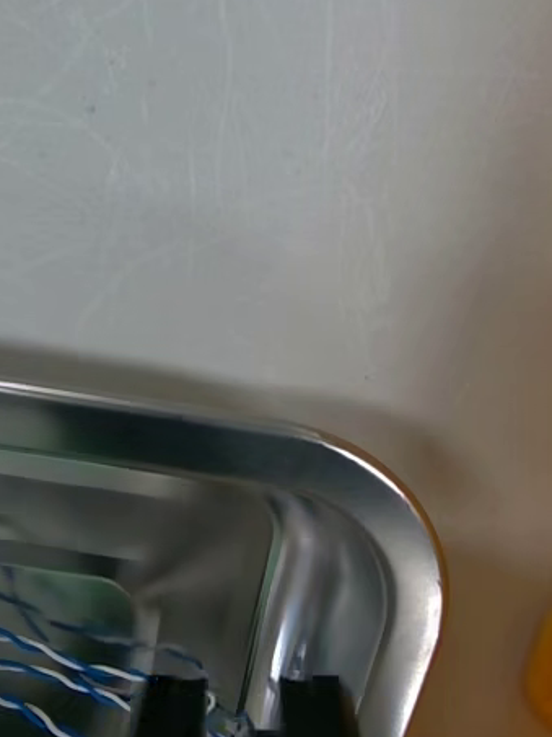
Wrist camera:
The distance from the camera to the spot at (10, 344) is 5.1 inches.
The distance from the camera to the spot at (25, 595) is 5.8 inches.
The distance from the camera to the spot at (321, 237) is 4.9 inches.
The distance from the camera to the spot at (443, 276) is 5.1 inches.
